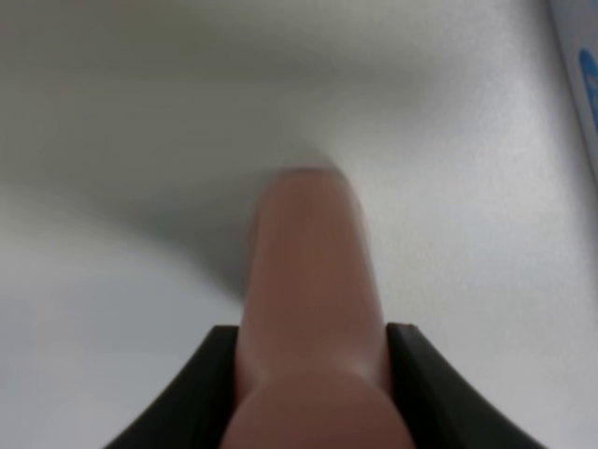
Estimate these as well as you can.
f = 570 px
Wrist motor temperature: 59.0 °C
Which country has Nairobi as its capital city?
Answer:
Nairobi is the capital of Kenya.
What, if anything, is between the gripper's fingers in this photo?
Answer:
A smooth, elongated brownish-pink object is between the fingers.
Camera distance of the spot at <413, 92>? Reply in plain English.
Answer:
Estimated at 13.4 cm.
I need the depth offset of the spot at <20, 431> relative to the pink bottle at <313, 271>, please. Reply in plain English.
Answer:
Roughly 7.1 cm farther from the camera.
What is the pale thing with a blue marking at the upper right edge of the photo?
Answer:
It is a white object with blue print on it, only partly in view, so exactly what it is can't be told.
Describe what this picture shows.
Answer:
A blurry close-up shows a smooth brownish-pink object between two black gripper fingers over a pale surface, with part of a white and blue item at the upper right.
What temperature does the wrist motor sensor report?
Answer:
59.0 °C
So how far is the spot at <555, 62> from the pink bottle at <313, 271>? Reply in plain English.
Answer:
I'd say 7.5 cm.
